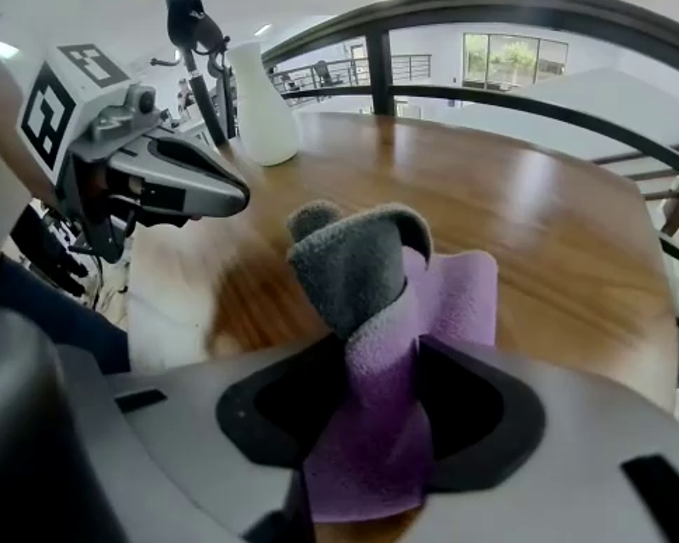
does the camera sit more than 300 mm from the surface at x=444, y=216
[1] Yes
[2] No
2
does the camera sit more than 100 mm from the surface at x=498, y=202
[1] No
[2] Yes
2
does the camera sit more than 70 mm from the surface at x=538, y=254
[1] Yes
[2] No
1
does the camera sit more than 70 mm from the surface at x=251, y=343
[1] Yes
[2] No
1
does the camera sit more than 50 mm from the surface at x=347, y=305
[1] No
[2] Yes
2
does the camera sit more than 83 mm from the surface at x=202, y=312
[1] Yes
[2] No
1
